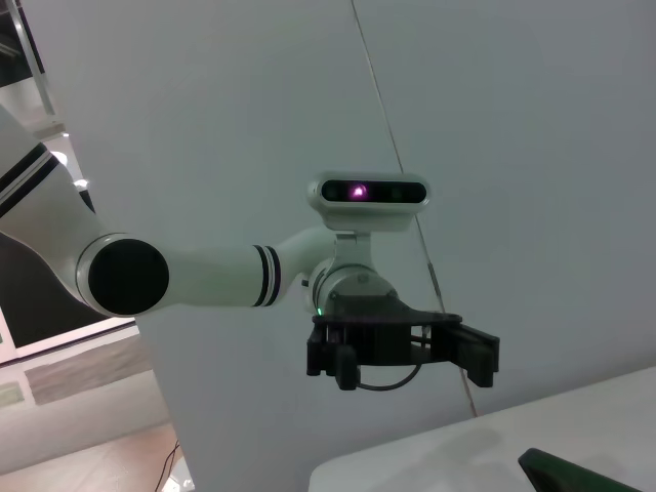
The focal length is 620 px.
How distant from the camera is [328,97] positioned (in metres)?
0.690

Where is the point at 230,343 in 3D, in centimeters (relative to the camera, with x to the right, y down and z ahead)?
(-12.1, 11.1, 71.6)

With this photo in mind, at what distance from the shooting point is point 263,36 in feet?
2.223

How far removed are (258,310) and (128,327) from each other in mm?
2334

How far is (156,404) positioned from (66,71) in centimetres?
177.6

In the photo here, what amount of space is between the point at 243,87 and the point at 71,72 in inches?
7.15

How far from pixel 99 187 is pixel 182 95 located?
135 millimetres

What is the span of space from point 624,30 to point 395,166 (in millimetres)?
302

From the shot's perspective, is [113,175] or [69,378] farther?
[69,378]

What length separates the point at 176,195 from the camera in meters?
0.691

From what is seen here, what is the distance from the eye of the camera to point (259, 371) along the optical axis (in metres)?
0.724

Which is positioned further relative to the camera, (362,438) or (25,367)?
(25,367)

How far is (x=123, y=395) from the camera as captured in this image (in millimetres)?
2364

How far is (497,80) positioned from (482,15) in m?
0.072

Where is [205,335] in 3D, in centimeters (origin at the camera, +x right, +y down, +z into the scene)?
(-14.8, 10.1, 71.2)

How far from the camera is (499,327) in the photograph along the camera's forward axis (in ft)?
2.437

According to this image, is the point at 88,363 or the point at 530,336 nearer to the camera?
the point at 530,336

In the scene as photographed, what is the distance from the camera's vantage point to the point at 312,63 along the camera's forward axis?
2.245 feet

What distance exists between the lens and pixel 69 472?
218.9cm

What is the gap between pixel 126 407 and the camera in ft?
7.529

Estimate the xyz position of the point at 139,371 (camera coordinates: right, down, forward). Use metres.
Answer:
(-0.762, 0.484, 2.440)
